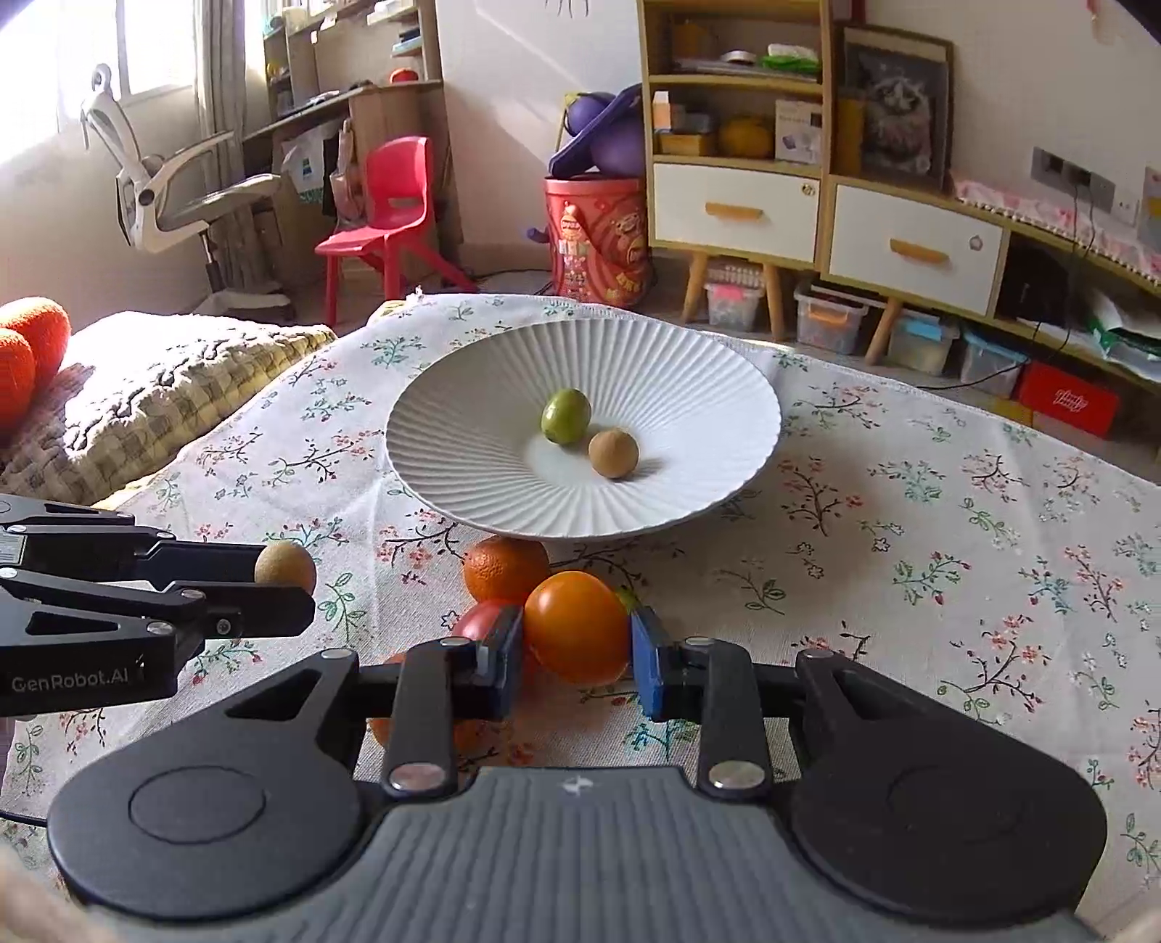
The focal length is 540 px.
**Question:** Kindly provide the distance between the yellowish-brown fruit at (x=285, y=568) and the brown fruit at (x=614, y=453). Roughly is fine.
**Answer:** about 17 centimeters

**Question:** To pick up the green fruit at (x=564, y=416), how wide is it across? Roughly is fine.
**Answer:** about 3 centimeters

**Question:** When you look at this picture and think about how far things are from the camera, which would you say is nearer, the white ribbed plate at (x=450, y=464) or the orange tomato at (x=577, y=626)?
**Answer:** the orange tomato

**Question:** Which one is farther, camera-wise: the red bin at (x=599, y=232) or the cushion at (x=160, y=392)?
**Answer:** the red bin

